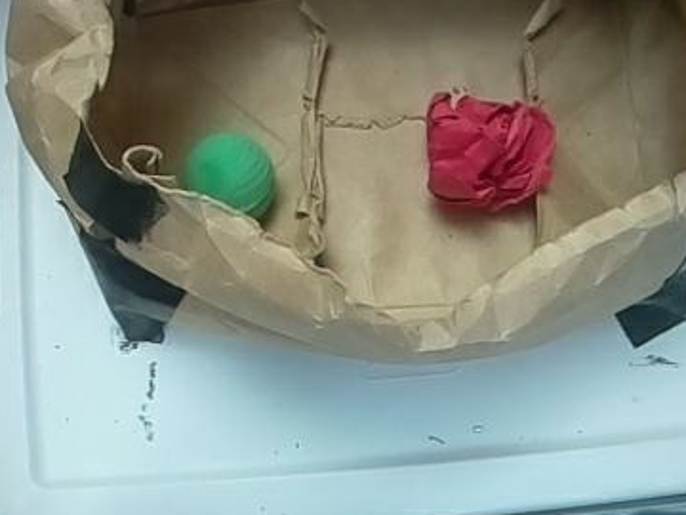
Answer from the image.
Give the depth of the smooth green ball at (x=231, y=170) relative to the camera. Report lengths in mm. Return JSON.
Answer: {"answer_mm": 282}
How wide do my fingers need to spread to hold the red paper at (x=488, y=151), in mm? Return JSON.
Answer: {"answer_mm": 58}
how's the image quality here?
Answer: Slightly soft and grainy
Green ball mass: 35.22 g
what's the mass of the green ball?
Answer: The green ball's mass is 35.22 g.
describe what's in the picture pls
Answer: An open brown paper bag, held down with black tape on a white surface, has a green ball and a crumpled red paper wad inside.
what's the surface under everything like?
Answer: It's a white, smooth surface with some dark marks and specks on it.
